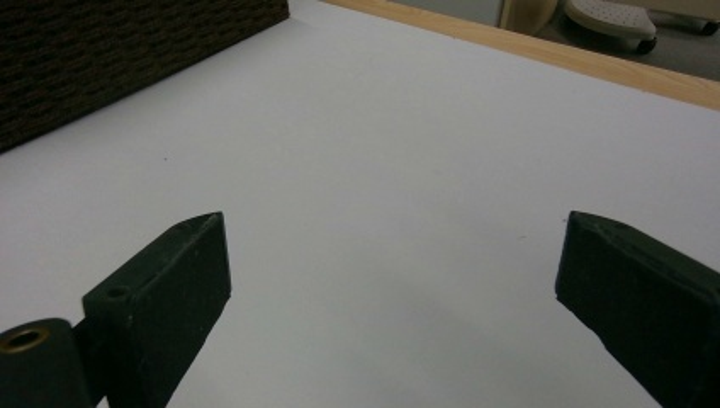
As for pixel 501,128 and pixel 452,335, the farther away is pixel 501,128.
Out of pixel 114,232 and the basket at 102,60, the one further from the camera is the basket at 102,60.
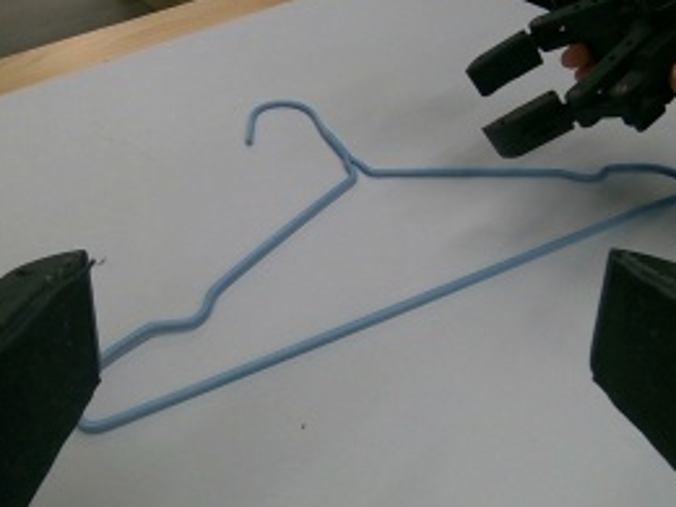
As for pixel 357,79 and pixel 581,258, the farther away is pixel 357,79.
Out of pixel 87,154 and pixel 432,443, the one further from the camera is pixel 87,154.
